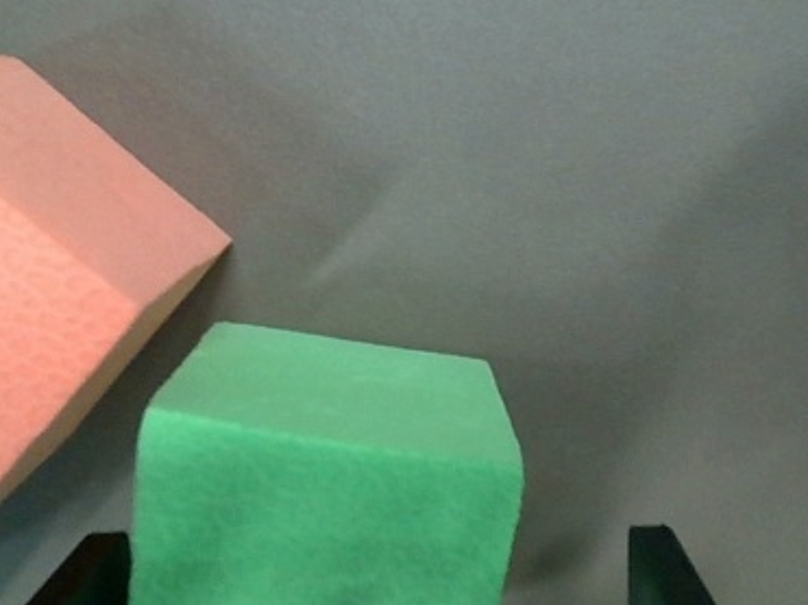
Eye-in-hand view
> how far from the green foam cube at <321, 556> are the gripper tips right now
Roughly 3.8 centimeters.
